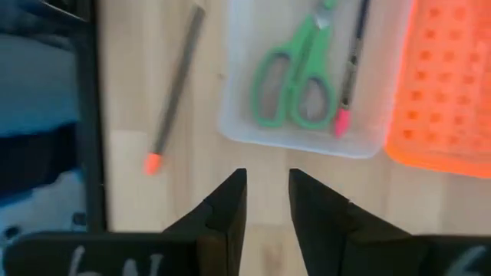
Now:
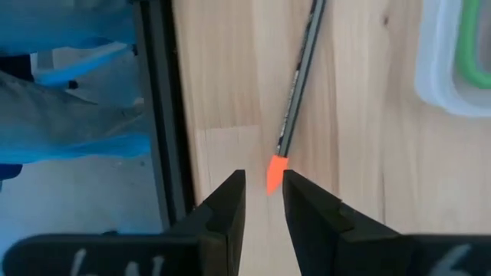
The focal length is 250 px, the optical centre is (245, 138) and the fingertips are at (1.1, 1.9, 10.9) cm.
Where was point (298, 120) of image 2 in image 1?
[168, 132]
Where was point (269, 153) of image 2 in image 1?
[146, 151]
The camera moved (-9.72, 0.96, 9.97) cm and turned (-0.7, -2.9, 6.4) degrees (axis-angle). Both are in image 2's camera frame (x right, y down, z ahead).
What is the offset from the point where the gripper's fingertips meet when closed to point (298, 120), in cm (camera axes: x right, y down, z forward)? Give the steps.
In image 1: (168, 132)
Lens distortion: small
With the camera's turn undone = (168, 132) rotated by (0.7, 2.9, -6.4) degrees = (181, 137)
Parallax in x = 181 - 298 = -117 px
Pixels from centre = 181 - 245 = -64 px
Depth = (focal length * move right - pixels from centre * move ahead) / parallax = (250 * (-9.72) - (-64) * 9.97) / (-117) = (-2430 - (-638.08)) / (-117) = -1791.92 / (-117) = 15.3 cm
Right of the camera = (x - centre x) * depth / focal length = (298 - 245) * 15.3 / 250 = 3.2 cm
Down from the camera = (y - centre y) * depth / focal length = (120 - 138) * 15.3 / 250 = -1.1 cm
From the fingertips = (right, down, depth) - fingertips = (3.2, -1.1, 15.3) - (1.1, 1.9, 10.9) = (2.1, -3.0, 4.4) cm
Between the fingers? no
